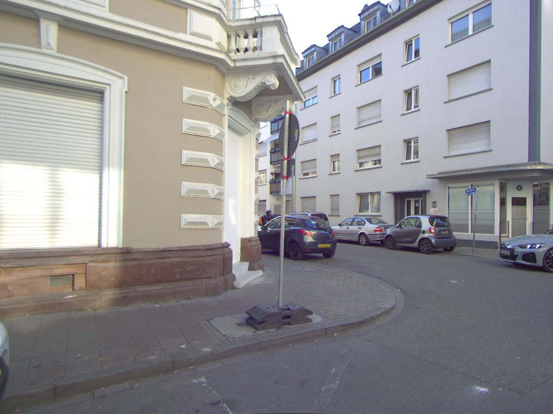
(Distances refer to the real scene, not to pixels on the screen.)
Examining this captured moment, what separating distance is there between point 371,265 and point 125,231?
6757mm

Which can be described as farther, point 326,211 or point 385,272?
point 326,211

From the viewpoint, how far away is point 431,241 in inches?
522

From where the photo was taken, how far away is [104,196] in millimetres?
5506

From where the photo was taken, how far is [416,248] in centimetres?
1431

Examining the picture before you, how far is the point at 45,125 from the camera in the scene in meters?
5.32

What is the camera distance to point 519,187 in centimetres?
1511

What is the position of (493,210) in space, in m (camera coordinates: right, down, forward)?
(9.76, 0.17, 14.85)

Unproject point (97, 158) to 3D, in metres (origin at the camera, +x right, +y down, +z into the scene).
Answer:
(-2.91, -0.76, 5.69)

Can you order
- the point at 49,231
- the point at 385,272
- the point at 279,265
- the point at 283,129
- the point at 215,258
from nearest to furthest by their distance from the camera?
the point at 283,129 < the point at 49,231 < the point at 215,258 < the point at 385,272 < the point at 279,265

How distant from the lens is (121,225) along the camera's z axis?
220 inches

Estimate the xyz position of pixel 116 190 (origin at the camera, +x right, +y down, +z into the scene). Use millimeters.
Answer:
(-2534, -252, 5559)

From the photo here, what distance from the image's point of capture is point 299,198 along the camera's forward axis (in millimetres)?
28126

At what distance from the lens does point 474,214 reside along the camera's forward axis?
1559 cm

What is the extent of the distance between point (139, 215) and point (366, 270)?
594cm

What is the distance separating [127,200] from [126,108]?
1.44 m

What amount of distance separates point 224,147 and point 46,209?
3.13 m

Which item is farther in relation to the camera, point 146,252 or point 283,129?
point 146,252

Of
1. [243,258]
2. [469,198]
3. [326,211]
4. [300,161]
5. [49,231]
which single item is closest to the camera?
[49,231]

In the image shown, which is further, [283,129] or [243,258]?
[243,258]

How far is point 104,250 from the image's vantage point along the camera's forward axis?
5.41 metres

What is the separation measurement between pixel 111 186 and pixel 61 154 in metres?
0.85

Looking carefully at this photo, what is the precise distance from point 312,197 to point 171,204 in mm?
21178
